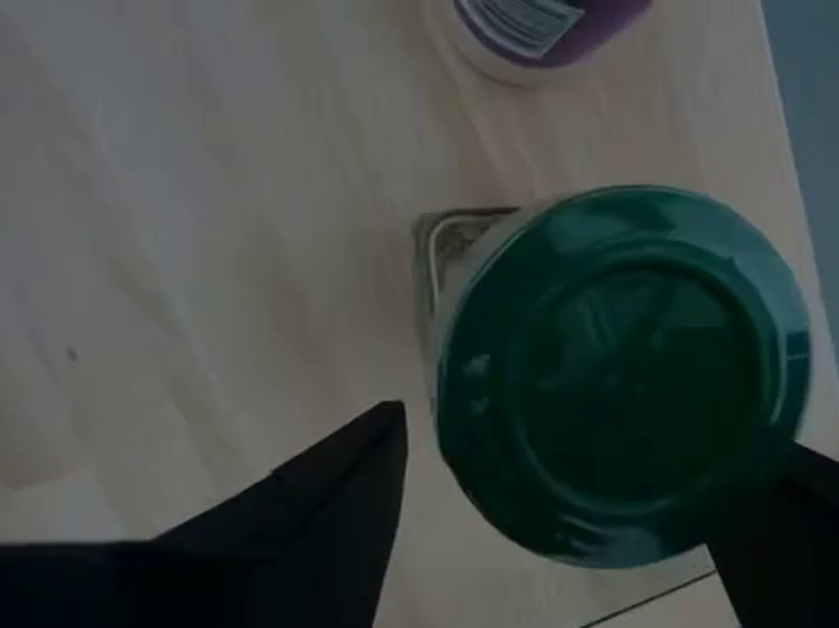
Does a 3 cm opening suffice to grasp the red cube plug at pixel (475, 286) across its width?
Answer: This photo doesn't show any red cube plug.
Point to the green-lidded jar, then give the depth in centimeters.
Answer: (616, 375), 7 cm
